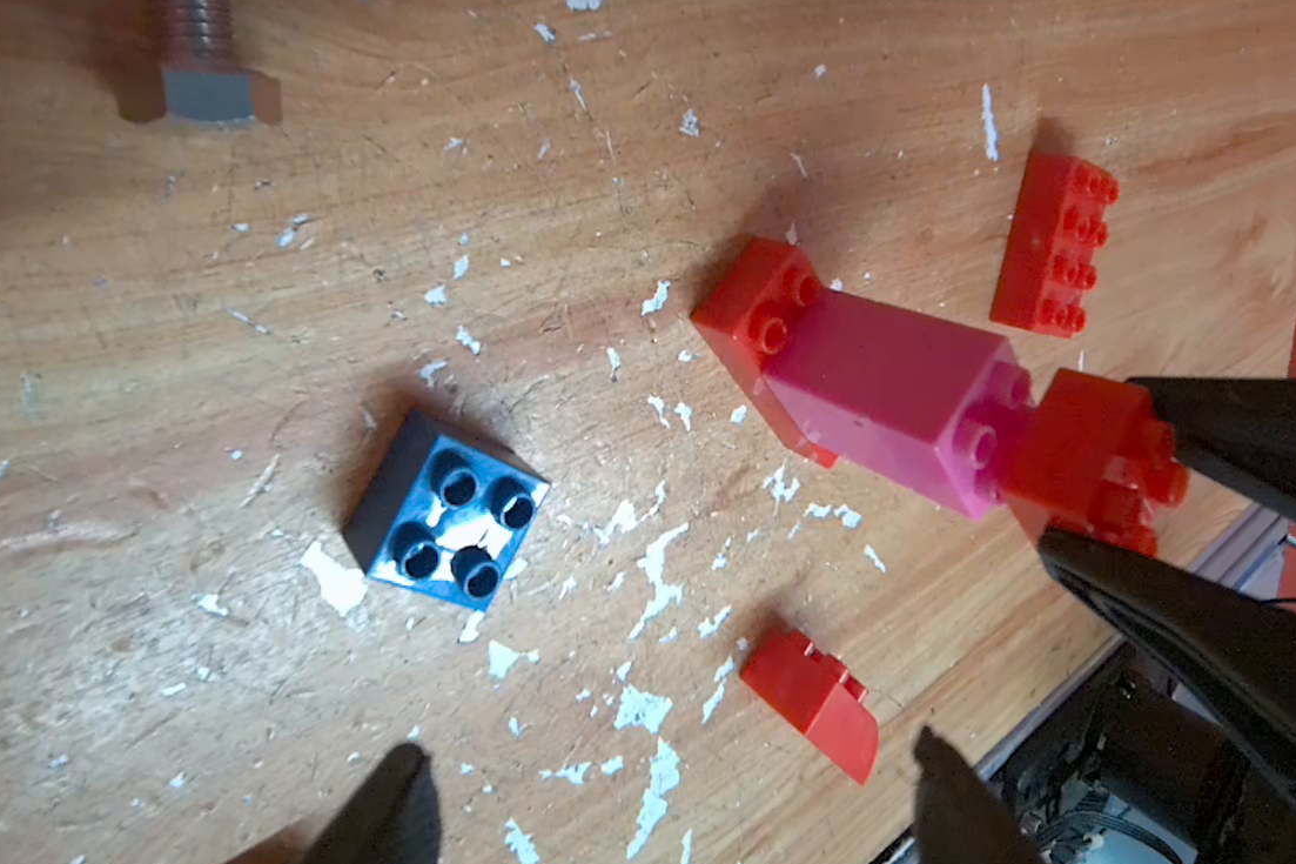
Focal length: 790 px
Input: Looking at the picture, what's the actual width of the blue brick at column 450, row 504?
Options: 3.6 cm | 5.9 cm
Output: 3.6 cm
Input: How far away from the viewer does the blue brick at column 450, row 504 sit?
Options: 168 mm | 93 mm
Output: 168 mm
